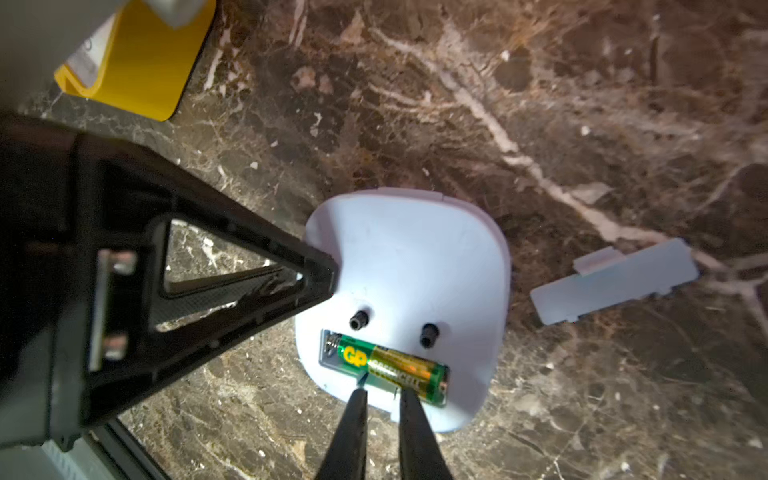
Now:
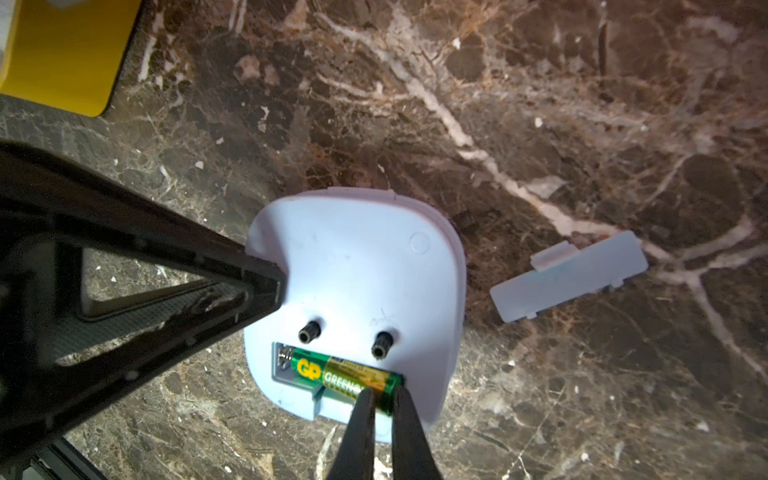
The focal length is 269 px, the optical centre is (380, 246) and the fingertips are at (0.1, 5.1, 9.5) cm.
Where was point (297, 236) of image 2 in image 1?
[351, 231]
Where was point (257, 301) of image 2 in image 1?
[314, 288]
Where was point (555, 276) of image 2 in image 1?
[598, 281]
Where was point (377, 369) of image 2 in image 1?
[422, 359]
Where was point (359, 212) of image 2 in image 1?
[411, 209]
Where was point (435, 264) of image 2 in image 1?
[484, 261]
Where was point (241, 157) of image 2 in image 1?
[293, 159]
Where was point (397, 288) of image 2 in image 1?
[446, 282]
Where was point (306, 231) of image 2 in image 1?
[360, 226]
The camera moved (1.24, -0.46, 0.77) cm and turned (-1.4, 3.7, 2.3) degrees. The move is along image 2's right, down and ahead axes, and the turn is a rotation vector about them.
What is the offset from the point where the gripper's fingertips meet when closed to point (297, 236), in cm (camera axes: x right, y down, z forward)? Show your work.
Match in image 1: (351, 231)
Lens distortion: small
Corrected for the turn = (351, 231) rotated by (1.4, -3.7, -2.3) degrees = (333, 226)
Parallax in x = 333 − 297 = 36 px
Pixels from centre = 333 − 380 = -47 px
Depth = (focal length × move right − pixels from centre × move ahead) ÷ parallax = (269 × 1.24 − (-47) × 0.77) ÷ 36 = (333.56 − (-36.19)) ÷ 36 = 369.75 ÷ 36 = 10.3 cm
Right of the camera = (x − centre x) × depth ÷ focal length = (297 − 380) × 10.3 ÷ 269 = -3.2 cm
Down from the camera = (y − centre y) × depth ÷ focal length = (236 − 246) × 10.3 ÷ 269 = -0.4 cm
From the fingertips = (right, down, depth) − fingertips = (-3.2, -0.4, 10.3) − (0.1, 5.1, 9.5) = (-3.3, -5.5, 0.8) cm
Is that point where the fingertips would close? no
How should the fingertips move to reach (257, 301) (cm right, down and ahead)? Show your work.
Match in image 1: (314, 288)
Lens distortion: small
Corrected for the turn = (314, 288) rotated by (1.4, -3.7, -2.3) degrees = (297, 285)
Parallax in x = 297 − 257 = 40 px
Pixels from centre = 297 − 380 = -83 px
Depth = (focal length × move right − pixels from centre × move ahead) ÷ parallax = (269 × 1.24 − (-83) × 0.77) ÷ 40 = (333.56 − (-63.91)) ÷ 40 = 397.47 ÷ 40 = 9.9 cm
Right of the camera = (x − centre x) × depth ÷ focal length = (257 − 380) × 9.9 ÷ 269 = -4.5 cm
Down from the camera = (y − centre y) × depth ÷ focal length = (301 − 246) × 9.9 ÷ 269 = 2.0 cm
From the fingertips = (right, down, depth) − fingertips = (-4.5, 2.0, 9.9) − (0.1, 5.1, 9.5) = (-4.6, -3.1, 0.4) cm
Is that point where the fingertips would close? no
